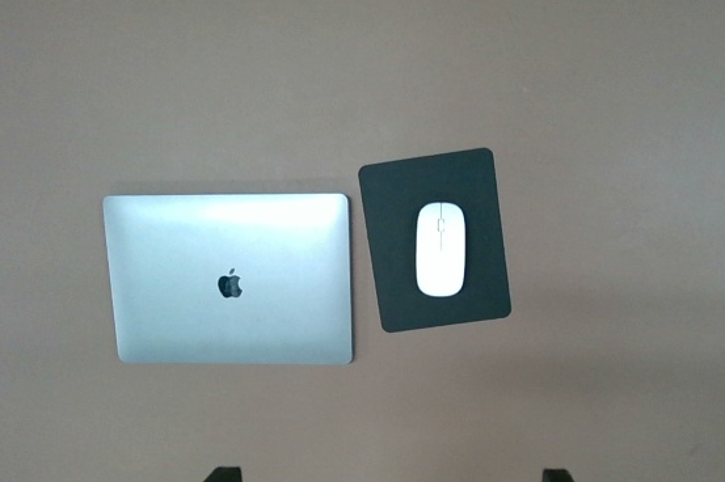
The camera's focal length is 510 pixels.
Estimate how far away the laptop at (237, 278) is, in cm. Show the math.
Physical size ≈ 30.3 cm
Endpoints: (110, 278), (349, 278)
Size in pixels = 349 - 110 = 239 px
Distance = focal length · physical size / size in pixels = 510 · 30.3 / 239 = 64.7 cm
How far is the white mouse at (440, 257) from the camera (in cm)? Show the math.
Physical size ≈ 11.3 cm
Endpoints: (440, 202), (440, 296)
Size in pixels = 296 - 202 = 94 px
Distance = focal length · physical size / size in pixels = 510 · 11.3 / 94 = 61.3 cm
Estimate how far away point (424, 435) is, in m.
0.664
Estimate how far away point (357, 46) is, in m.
0.591
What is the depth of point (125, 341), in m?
0.649
